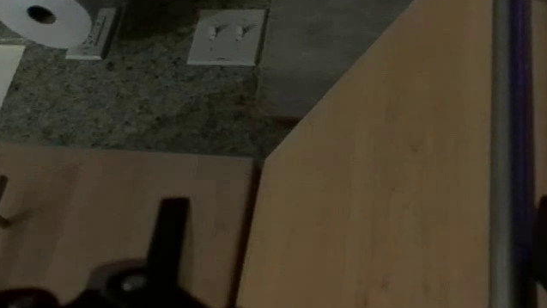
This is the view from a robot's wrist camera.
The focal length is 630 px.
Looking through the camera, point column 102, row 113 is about 101 centimetres away.
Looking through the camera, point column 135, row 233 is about 55 centimetres away.
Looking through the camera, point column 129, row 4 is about 112 centimetres away.
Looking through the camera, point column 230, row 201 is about 55 centimetres away.
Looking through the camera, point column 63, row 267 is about 55 centimetres away.
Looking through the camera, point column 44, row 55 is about 109 centimetres away.
